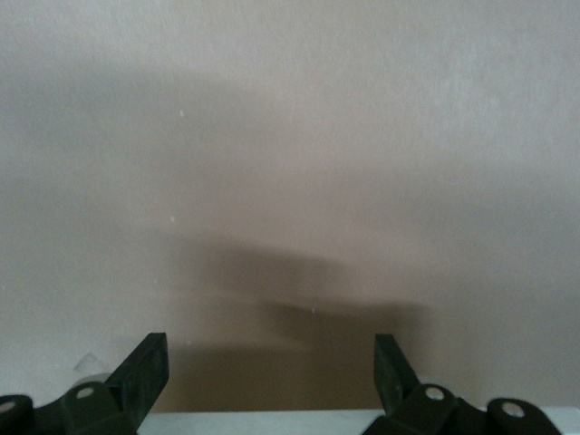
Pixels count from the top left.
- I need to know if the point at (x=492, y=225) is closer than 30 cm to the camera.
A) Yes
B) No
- A)
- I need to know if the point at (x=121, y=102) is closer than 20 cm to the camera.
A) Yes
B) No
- A)
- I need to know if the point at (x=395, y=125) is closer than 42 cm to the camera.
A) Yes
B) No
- A)
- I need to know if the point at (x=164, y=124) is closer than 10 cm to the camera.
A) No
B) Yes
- A)
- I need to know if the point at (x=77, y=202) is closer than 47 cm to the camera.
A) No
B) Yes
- B)
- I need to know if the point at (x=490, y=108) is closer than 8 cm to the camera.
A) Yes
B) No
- B)
